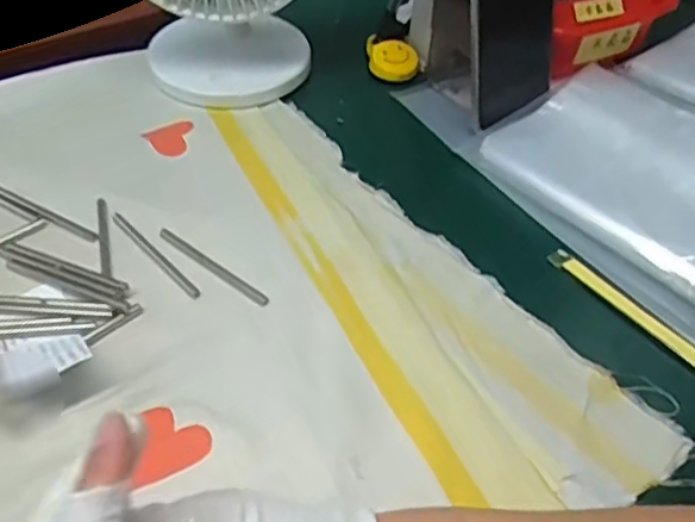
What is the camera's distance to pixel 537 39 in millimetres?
563

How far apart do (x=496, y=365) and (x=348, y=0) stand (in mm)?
435

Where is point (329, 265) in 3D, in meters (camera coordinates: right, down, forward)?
(-0.012, 0.003, 0.468)

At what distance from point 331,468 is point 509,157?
0.895 feet

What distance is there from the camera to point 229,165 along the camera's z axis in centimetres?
52.3

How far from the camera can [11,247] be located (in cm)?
45.7

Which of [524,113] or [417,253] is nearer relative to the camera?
[417,253]

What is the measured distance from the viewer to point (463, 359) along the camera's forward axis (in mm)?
417

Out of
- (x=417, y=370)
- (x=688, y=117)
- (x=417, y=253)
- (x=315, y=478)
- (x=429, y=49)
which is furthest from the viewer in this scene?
(x=429, y=49)

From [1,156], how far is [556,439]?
0.418m

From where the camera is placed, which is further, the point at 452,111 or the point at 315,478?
the point at 452,111

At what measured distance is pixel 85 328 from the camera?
0.413m

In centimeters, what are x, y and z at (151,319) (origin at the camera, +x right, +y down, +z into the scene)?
(-11.5, 3.4, 42.2)

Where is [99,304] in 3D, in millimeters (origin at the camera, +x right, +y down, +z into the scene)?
(-146, 26, 424)

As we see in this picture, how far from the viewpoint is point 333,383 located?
39.5 cm

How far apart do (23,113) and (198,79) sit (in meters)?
0.134

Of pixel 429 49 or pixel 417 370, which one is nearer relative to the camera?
pixel 417 370

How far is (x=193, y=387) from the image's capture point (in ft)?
1.291

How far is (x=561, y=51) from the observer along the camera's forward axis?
0.589 metres

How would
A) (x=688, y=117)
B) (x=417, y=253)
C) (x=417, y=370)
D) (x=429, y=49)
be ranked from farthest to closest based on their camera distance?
(x=429, y=49)
(x=688, y=117)
(x=417, y=253)
(x=417, y=370)

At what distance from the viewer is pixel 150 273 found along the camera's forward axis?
1.466 feet

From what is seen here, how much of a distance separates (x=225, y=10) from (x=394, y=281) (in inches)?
9.53

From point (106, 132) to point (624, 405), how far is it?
1.309 feet
